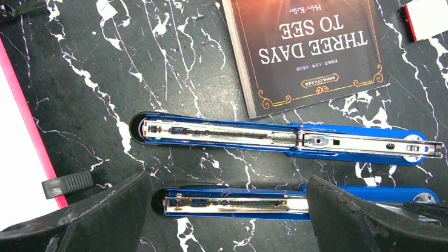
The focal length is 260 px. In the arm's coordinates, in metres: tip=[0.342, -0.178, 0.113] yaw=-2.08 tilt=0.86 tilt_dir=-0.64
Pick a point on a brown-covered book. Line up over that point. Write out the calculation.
Brown-covered book: pixel (306, 42)
Going straight down, the gripper lands at: (212, 163)
Error right in the image ~ 0.084 m
Error up in the image ~ 0.112 m
Image right, in the arm's axes = (cos(yaw), sin(yaw)) = (cos(-2.08), sin(-2.08)) = (-0.487, -0.873)
Image up, in the arm's axes = (-sin(yaw), cos(yaw)) = (0.873, -0.487)
Move = error right * image right + error up * image up = 0.084 * (-0.487, -0.873) + 0.112 * (0.873, -0.487) = (0.057, -0.128) m
New position = tip + move = (0.342, -0.178) + (0.057, -0.128) = (0.399, -0.306) m
Distance to move = sqrt(0.057**2 + (-0.128)**2) = 0.140 m
Lined up to begin with (within 0.02 m)? 0.140 >= 0.02, so no
